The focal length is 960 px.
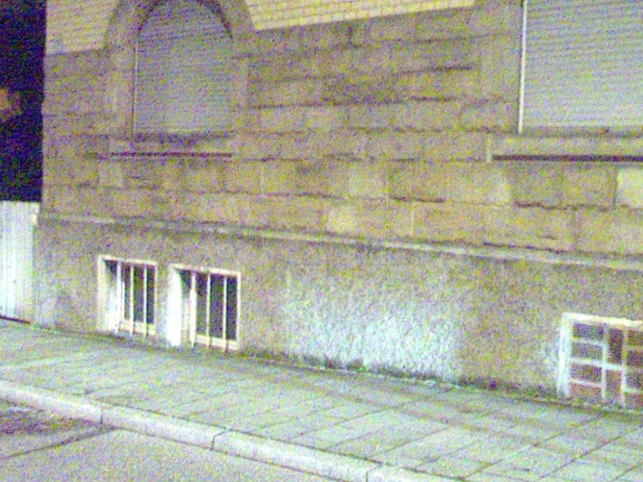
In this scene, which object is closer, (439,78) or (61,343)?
(439,78)

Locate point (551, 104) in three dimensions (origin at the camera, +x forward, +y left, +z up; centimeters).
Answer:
(695, -167, 97)

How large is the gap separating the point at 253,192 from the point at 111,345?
2.20 metres

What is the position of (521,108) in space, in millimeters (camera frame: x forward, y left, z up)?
(7040, -1477, 952)

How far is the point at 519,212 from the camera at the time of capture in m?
6.93

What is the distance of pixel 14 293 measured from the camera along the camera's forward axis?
1151 centimetres

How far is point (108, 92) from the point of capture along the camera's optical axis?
10.1m

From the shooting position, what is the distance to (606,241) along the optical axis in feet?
21.3

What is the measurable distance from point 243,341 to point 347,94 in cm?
243

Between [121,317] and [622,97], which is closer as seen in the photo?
[622,97]

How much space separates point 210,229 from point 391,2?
275 centimetres

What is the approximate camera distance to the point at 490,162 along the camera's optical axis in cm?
707

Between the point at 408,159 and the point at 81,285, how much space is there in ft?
14.7

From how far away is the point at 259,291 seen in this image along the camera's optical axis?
339 inches

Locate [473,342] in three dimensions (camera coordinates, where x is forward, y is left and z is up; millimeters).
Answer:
(7092, -1116, -724)

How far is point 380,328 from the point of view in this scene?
25.3ft

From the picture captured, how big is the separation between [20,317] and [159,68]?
11.6ft

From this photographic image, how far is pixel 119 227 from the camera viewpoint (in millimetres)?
9949

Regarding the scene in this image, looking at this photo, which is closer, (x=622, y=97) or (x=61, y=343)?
(x=622, y=97)

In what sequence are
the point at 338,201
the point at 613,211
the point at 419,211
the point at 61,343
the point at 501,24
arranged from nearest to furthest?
the point at 613,211 → the point at 501,24 → the point at 419,211 → the point at 338,201 → the point at 61,343

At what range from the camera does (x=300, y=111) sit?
327 inches

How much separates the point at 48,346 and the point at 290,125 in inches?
138

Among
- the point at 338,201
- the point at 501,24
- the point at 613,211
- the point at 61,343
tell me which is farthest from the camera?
the point at 61,343
